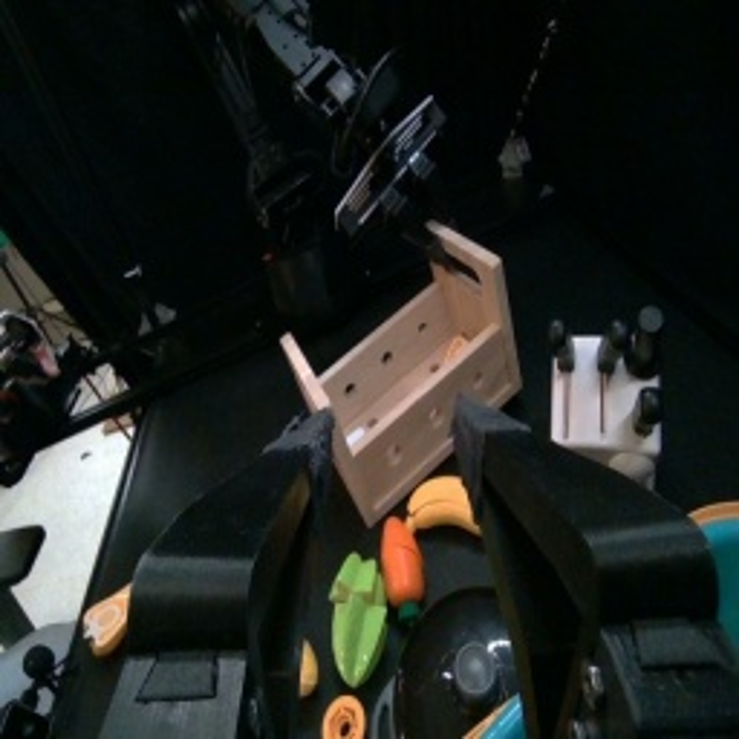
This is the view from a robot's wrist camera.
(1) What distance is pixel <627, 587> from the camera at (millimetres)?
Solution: 71 millimetres.
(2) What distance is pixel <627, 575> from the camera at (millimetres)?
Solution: 71 millimetres.
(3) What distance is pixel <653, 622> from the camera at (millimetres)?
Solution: 71 millimetres.
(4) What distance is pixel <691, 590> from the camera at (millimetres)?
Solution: 71 millimetres.
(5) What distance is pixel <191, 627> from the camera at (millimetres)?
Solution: 69 millimetres.
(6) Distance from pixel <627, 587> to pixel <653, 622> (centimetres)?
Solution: 0.6 centimetres.
